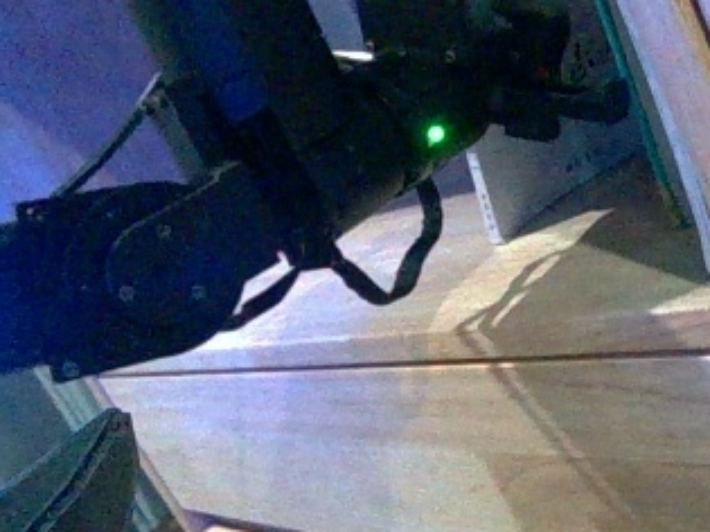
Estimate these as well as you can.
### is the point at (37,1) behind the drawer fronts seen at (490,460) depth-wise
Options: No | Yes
Yes

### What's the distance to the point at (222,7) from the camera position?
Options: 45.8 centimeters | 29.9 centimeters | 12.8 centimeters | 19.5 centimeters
29.9 centimeters

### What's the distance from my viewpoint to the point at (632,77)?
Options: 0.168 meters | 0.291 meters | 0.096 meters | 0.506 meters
0.291 meters

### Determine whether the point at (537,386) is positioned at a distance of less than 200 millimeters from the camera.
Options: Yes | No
No

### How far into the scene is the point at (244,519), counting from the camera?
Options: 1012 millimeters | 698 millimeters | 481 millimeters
698 millimeters

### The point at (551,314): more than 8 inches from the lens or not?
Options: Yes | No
Yes

